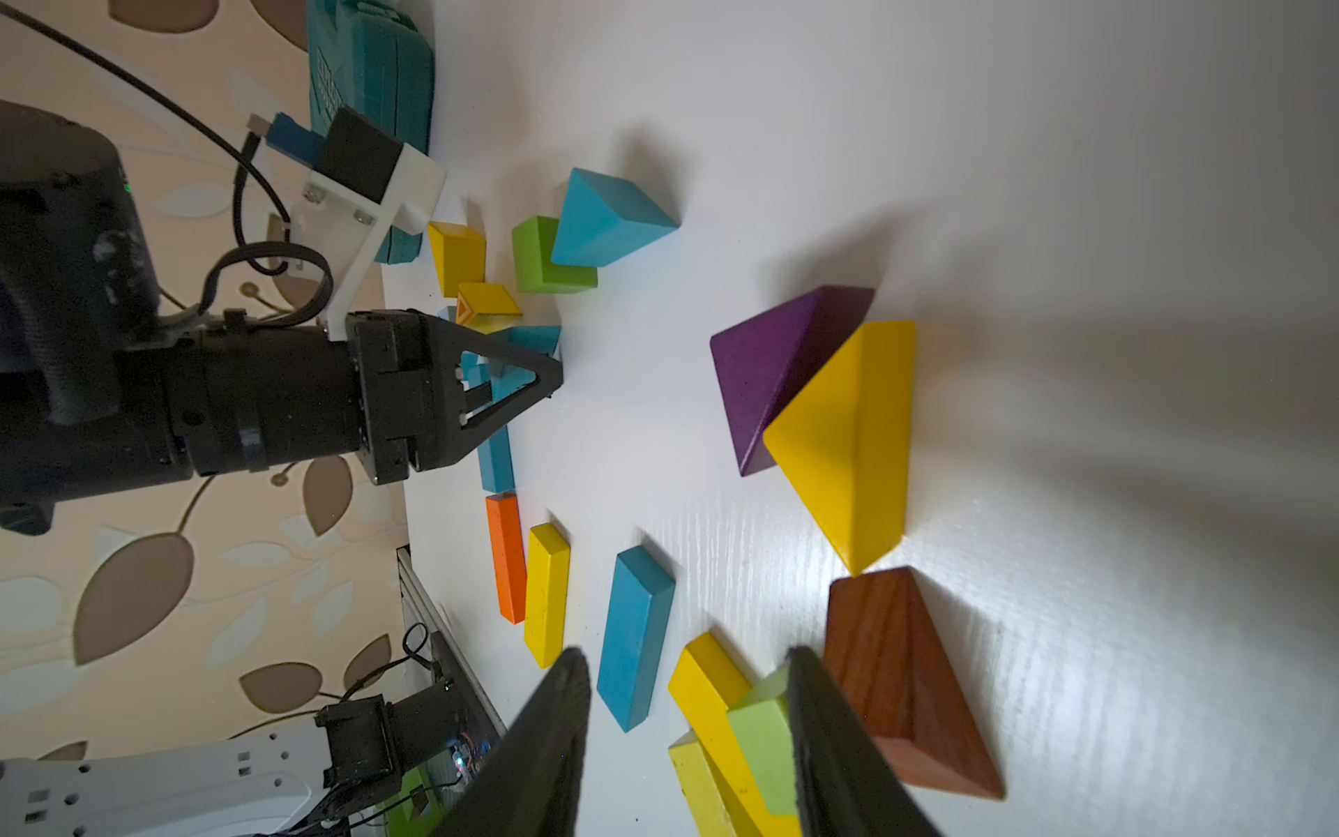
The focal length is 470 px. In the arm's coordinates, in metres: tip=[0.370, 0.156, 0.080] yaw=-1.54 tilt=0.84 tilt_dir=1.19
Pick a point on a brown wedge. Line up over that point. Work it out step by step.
Brown wedge: pixel (905, 674)
Spot straight below the gripper: (850, 560)
Error right in the picture: about 0.024 m
Error up in the picture: about -0.015 m
Picture right, in the arm's axes = (cos(yaw), sin(yaw)) = (cos(-1.54), sin(-1.54)) = (0.031, -1.000)
Picture up, in the arm's axes = (-sin(yaw), cos(yaw)) = (1.000, 0.031)
Move = error right * picture right + error up * picture up = 0.024 * (0.031, -1.000) + (-0.015) * (1.000, 0.031) = (-0.014, -0.024) m
Target = tip + move = (0.370, 0.156) + (-0.014, -0.024) = (0.356, 0.132) m
Length of the move = sqrt((-0.014)^2 + (-0.024)^2) = 0.028 m
Already lined up (within 0.02 m)? 0.028 >= 0.02, so no
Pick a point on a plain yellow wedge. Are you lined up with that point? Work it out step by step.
Plain yellow wedge: pixel (848, 443)
Spot straight below the gripper: (850, 560)
Error right in the picture: about 0.010 m
Error up in the picture: about 0.040 m
Picture right, in the arm's axes = (cos(yaw), sin(yaw)) = (cos(-1.54), sin(-1.54)) = (0.031, -1.000)
Picture up, in the arm's axes = (-sin(yaw), cos(yaw)) = (1.000, 0.031)
Move = error right * picture right + error up * picture up = 0.010 * (0.031, -1.000) + 0.040 * (1.000, 0.031) = (0.040, -0.009) m
Target = tip + move = (0.370, 0.156) + (0.040, -0.009) = (0.410, 0.147) m
Length of the move = sqrt(0.040^2 + (-0.009)^2) = 0.041 m
Lined up (within 0.02 m)? 0.041 >= 0.02, so no
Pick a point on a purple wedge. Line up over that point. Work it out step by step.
Purple wedge: pixel (783, 376)
Spot straight below the gripper: (850, 560)
Error right in the picture: about -0.008 m
Error up in the picture: about 0.054 m
Picture right, in the arm's axes = (cos(yaw), sin(yaw)) = (cos(-1.54), sin(-1.54)) = (0.031, -1.000)
Picture up, in the arm's axes = (-sin(yaw), cos(yaw)) = (1.000, 0.031)
Move = error right * picture right + error up * picture up = -0.008 * (0.031, -1.000) + 0.054 * (1.000, 0.031) = (0.054, 0.010) m
Target = tip + move = (0.370, 0.156) + (0.054, 0.010) = (0.424, 0.166) m
Length of the move = sqrt(0.054^2 + 0.010^2) = 0.055 m
Already lined up (within 0.02 m)? 0.055 >= 0.02, so no
